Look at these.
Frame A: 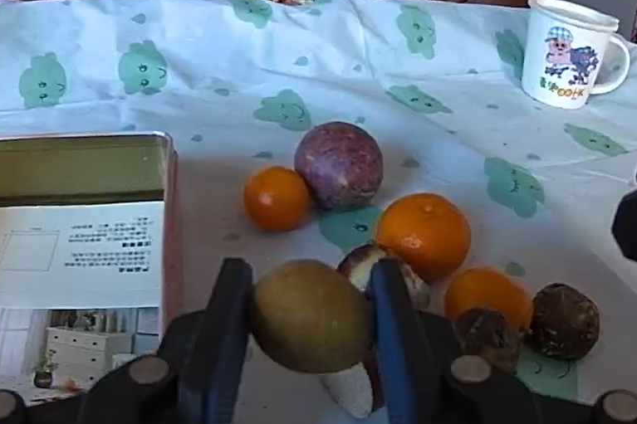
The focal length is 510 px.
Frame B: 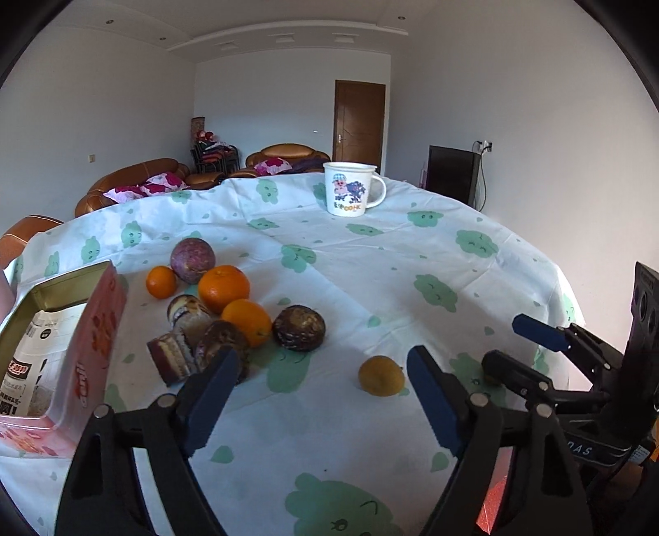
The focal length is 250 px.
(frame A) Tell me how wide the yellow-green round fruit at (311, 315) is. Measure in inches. ~1.0 inches
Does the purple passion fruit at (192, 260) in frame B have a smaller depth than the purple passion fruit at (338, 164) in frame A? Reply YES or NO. YES
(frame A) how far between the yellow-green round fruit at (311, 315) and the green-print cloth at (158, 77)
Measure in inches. ~14.4 inches
